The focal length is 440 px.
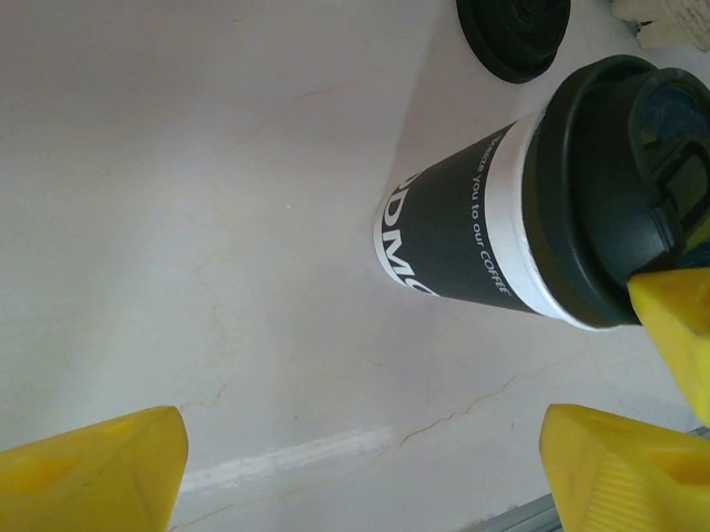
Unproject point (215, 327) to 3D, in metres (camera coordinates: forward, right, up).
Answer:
(0.193, -0.062, -0.028)

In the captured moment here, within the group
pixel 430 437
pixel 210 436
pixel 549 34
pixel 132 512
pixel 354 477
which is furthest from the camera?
pixel 549 34

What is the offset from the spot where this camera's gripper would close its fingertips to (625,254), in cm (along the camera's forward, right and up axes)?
(2.6, 7.3, 3.8)

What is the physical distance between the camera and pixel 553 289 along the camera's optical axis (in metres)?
0.13

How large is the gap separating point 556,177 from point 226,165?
0.456 feet

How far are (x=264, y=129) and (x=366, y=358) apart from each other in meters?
0.13

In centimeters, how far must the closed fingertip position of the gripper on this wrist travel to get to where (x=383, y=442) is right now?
15.3

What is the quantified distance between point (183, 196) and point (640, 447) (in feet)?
0.59

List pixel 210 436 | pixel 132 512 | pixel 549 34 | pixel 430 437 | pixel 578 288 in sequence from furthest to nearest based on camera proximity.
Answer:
pixel 549 34 → pixel 430 437 → pixel 210 436 → pixel 578 288 → pixel 132 512

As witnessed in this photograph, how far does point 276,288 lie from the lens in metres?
0.21

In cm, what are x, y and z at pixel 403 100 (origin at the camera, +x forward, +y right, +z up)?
(24.7, 2.7, 9.4)

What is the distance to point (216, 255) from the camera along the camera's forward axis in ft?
0.64

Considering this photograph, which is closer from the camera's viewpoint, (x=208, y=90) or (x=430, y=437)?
(x=208, y=90)

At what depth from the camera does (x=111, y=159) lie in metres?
0.18

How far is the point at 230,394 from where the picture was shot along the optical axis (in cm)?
19.5

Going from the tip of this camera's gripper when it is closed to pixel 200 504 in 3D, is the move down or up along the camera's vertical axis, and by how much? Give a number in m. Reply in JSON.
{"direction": "down", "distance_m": 0.069}

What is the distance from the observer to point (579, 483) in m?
0.08

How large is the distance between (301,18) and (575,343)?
27.8cm

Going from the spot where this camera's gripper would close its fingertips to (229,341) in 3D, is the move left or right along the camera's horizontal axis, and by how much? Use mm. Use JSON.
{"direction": "left", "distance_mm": 58}

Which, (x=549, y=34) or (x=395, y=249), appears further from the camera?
(x=549, y=34)

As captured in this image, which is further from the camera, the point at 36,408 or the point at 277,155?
the point at 277,155

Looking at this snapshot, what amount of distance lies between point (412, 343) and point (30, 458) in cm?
19.4

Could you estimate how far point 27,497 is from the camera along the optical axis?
62mm

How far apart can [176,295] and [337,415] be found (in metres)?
0.10

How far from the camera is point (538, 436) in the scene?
29.3 centimetres

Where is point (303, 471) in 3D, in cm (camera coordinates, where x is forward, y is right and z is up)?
(21.1, -2.5, -10.0)

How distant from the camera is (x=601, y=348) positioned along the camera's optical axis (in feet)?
1.08
